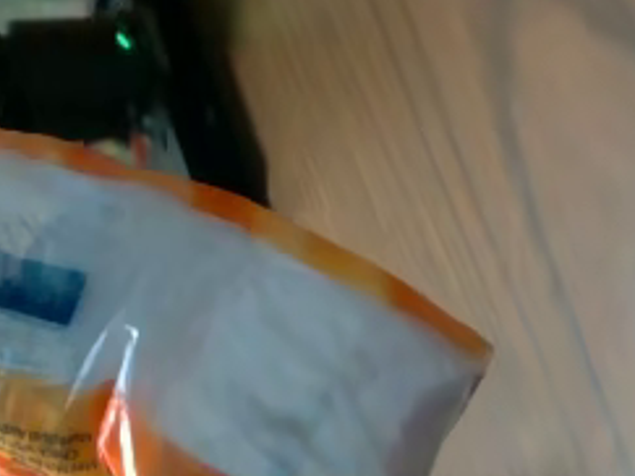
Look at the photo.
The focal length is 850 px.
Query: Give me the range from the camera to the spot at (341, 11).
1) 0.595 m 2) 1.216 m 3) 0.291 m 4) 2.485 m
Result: 3)
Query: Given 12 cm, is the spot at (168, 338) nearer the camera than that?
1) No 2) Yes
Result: 2)
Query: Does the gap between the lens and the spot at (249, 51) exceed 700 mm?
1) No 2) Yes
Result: 1)
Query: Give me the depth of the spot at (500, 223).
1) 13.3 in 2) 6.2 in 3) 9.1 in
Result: 3)
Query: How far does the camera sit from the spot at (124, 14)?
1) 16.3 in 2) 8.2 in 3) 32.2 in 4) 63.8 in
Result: 1)
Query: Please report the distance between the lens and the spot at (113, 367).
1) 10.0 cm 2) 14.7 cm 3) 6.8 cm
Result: 3)
